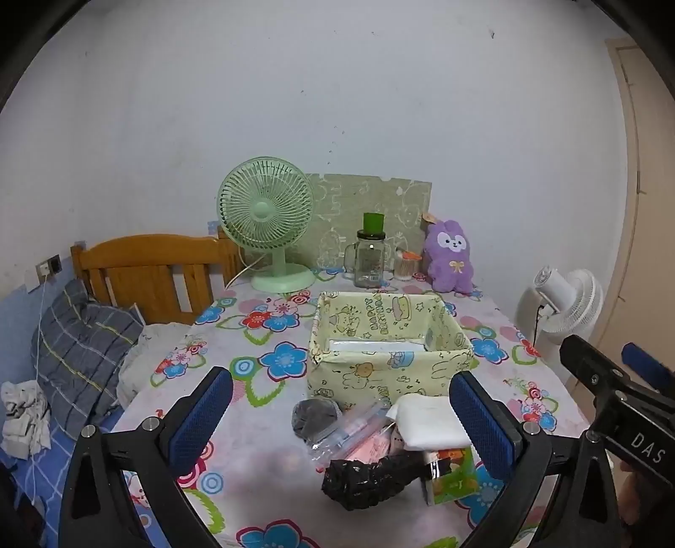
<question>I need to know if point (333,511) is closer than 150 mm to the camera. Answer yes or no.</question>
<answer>No</answer>
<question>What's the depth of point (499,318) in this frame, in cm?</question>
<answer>Approx. 52.7 cm</answer>
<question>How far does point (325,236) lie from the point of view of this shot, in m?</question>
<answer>Approx. 0.748 m</answer>
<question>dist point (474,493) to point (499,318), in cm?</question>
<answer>Approx. 44.9 cm</answer>
